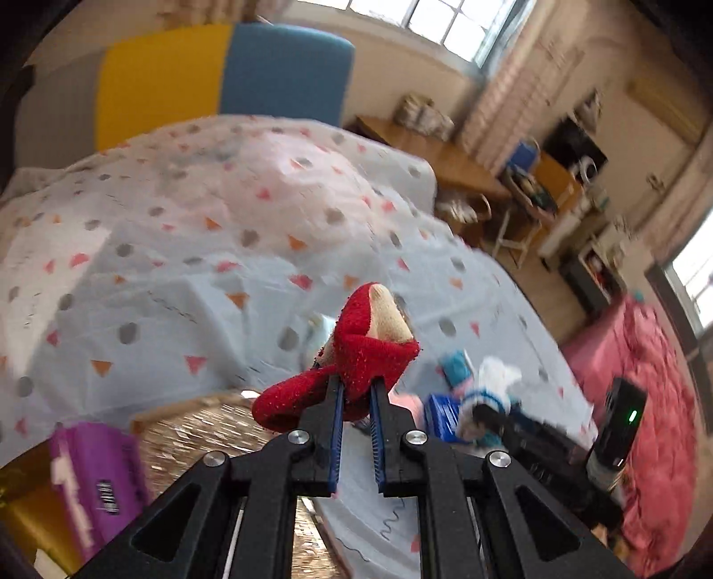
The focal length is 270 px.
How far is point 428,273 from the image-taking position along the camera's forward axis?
47.6cm

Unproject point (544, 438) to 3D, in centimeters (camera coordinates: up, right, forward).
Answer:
(-12.8, 19.0, 20.3)

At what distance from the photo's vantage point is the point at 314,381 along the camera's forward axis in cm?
11.6

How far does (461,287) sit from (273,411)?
449mm

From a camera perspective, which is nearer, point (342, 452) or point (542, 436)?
point (542, 436)

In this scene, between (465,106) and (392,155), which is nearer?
(392,155)

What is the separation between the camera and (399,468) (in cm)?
6.9

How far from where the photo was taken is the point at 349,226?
15.90 inches

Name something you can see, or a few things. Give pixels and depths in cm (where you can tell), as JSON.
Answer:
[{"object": "red sock", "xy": [357, 356], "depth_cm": 10.7}, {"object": "gold basket", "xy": [196, 432]}]

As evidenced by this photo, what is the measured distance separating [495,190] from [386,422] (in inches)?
41.90

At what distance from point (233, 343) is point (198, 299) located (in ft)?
0.248

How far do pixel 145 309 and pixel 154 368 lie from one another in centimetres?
8.3

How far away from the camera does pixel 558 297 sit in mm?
1684

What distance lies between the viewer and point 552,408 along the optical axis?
387 millimetres

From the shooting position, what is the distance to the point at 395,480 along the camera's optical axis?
0.066 meters

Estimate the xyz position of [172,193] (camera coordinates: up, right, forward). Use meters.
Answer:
(0.233, -0.362, 0.419)

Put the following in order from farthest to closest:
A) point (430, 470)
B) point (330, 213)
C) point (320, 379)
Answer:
point (330, 213), point (320, 379), point (430, 470)

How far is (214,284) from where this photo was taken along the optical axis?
32.6cm
